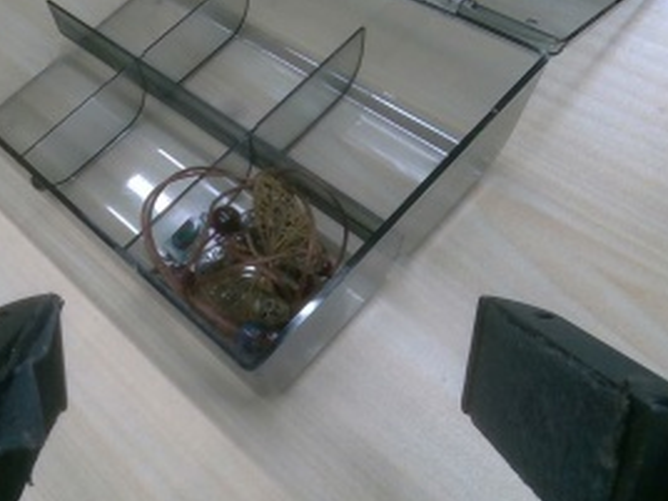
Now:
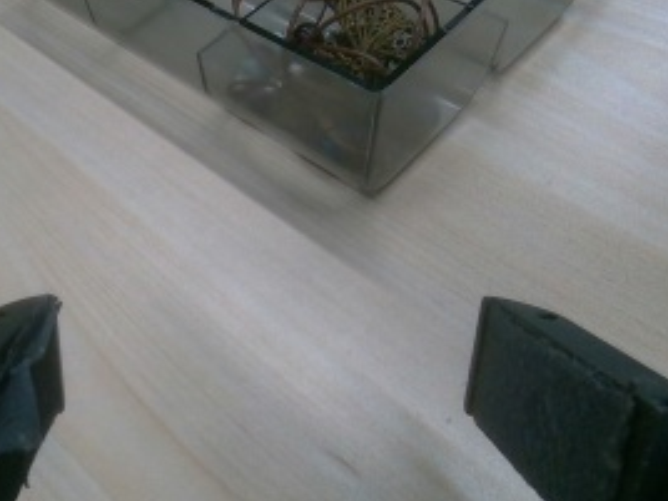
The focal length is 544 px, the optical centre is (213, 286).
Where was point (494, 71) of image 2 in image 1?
[401, 255]
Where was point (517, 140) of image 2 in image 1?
[421, 329]
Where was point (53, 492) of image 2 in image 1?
out of view
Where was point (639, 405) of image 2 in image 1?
on the gripper
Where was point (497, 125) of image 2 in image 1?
[404, 310]
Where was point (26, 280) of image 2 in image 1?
out of view
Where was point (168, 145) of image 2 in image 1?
[100, 317]
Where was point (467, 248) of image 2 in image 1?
[362, 450]
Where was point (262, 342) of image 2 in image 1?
out of view
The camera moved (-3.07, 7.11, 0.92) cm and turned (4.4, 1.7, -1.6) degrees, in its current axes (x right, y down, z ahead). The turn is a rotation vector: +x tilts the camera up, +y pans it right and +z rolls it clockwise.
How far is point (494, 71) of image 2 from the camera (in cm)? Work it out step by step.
In image 1: (401, 255)
Lens distortion: small
Corrected for the turn = (401, 255) rotated by (-4.4, -1.7, 1.6) degrees = (383, 302)
Disparity in y = 302 - 71 = 231 px
Pixels from centre = 302 - 286 = 16 px
Depth = (focal length × move down - pixels from centre × move ahead) / disparity = (544 × 7.11 - 16 × 0.92) / 231 = (3867.84 - 14.72) / 231 = 3853.12 / 231 = 16.7 cm
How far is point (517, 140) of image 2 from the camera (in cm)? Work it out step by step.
In image 1: (421, 329)
Lens distortion: small
Corrected for the turn = (421, 329) rotated by (-4.4, -1.7, 1.6) degrees = (403, 376)
Disparity in y = 376 - 140 = 236 px
Pixels from centre = 376 - 286 = 90 px
Depth = (focal length × move down - pixels from centre × move ahead) / disparity = (544 × 7.11 - 90 × 0.92) / 236 = (3867.84 - 82.8) / 236 = 3785.04 / 236 = 16.0 cm
